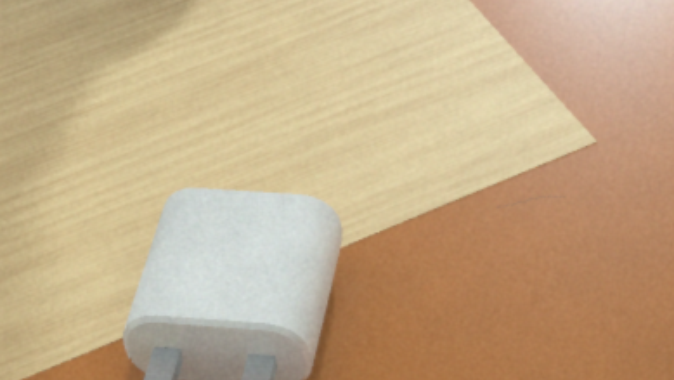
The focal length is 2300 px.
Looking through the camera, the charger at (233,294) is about 20.6 inches away.
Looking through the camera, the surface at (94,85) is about 24.2 inches away.
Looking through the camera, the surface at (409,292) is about 21.7 inches away.
